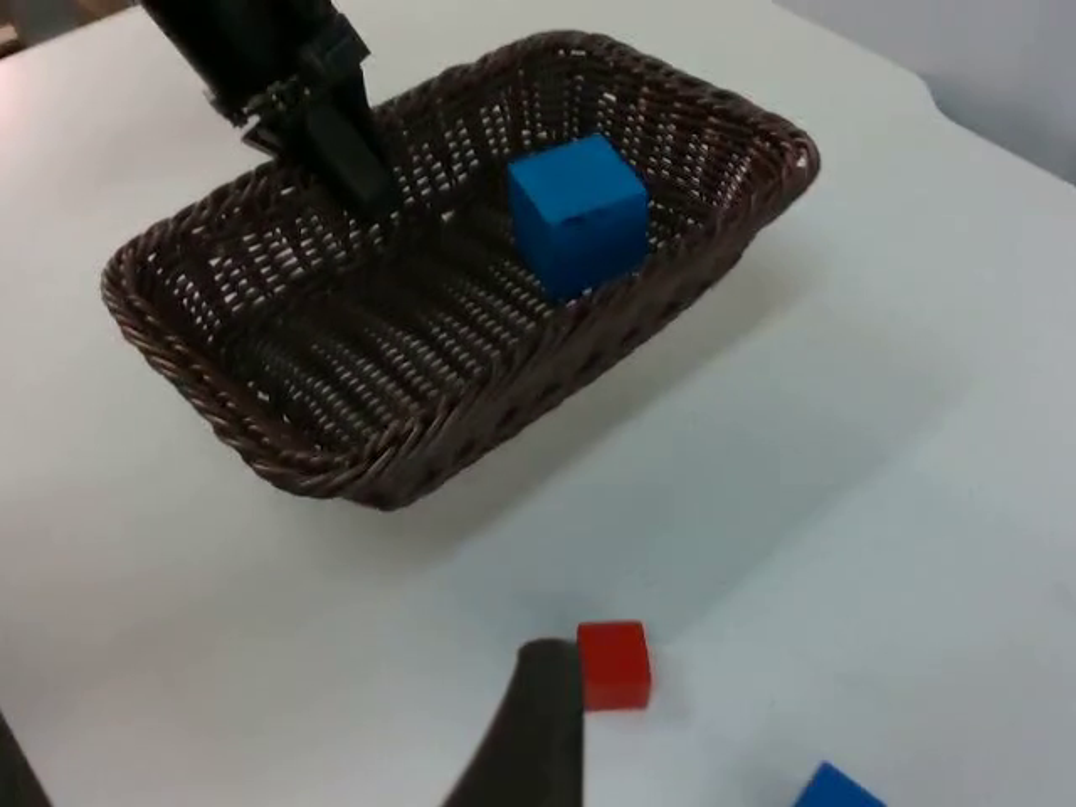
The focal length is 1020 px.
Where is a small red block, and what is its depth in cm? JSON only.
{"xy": [614, 663], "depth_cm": 42.2}
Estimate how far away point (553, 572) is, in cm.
48.4
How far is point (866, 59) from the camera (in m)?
0.746
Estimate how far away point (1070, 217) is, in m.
0.633
